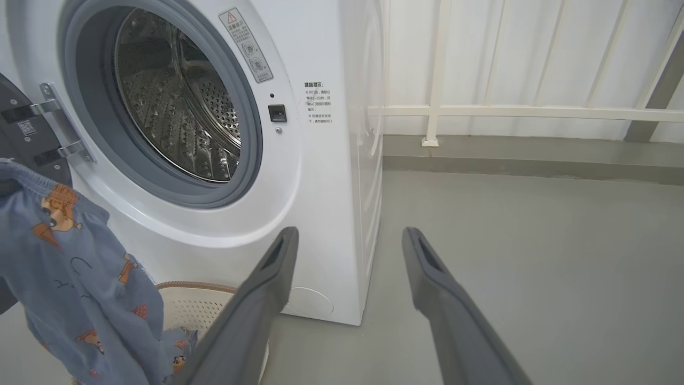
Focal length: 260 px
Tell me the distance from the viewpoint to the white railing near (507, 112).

95.4 cm.

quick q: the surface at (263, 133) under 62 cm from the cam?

Yep.

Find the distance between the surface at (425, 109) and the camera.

101.1 cm.

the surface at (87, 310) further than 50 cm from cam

Nope.

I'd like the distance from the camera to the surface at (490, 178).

98.8 cm.

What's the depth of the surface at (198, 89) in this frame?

69.7 cm.

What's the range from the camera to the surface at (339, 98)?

28.2 cm.

